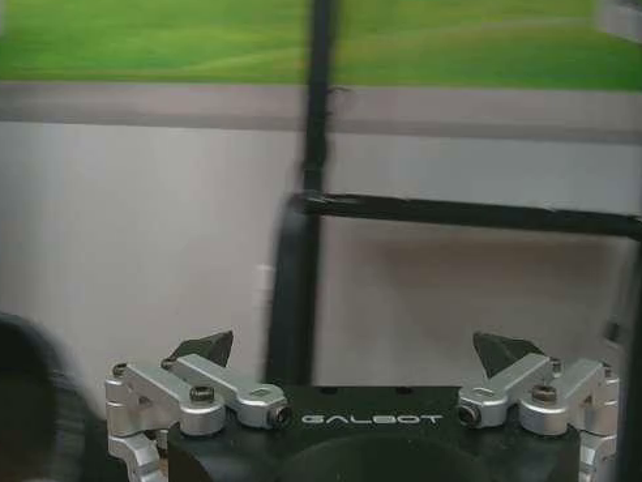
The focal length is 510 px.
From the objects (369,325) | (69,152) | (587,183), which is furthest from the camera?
(69,152)

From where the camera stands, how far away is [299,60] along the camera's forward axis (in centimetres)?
91.9

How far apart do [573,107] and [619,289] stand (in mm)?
313

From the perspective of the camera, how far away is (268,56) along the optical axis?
940mm

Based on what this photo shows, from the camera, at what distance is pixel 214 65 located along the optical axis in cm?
96.7

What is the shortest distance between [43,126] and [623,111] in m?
1.106

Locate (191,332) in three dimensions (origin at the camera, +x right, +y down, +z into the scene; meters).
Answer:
(-0.263, 0.185, 1.046)

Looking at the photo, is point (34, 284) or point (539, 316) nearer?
point (539, 316)

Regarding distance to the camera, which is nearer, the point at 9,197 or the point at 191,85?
the point at 191,85

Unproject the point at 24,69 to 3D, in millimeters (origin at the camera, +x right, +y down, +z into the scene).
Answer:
(-624, -360, 1066)

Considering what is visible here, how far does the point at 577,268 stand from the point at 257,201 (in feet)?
1.905

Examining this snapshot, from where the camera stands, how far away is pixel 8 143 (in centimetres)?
109.6

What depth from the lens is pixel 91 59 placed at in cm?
102.7

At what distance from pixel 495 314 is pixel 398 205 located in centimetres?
39.8

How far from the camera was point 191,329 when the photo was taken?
1.043 metres

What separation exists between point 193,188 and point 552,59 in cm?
68.8

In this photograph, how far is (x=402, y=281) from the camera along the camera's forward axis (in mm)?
931

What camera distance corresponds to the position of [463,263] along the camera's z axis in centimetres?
90.0

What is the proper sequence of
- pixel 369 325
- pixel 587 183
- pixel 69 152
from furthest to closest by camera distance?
pixel 69 152, pixel 369 325, pixel 587 183

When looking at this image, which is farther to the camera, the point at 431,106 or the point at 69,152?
the point at 69,152

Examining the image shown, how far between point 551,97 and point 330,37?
38.1cm

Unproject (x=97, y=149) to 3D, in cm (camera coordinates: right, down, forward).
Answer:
(-46.0, -18.8, 104.8)

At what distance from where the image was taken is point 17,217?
111.4 cm
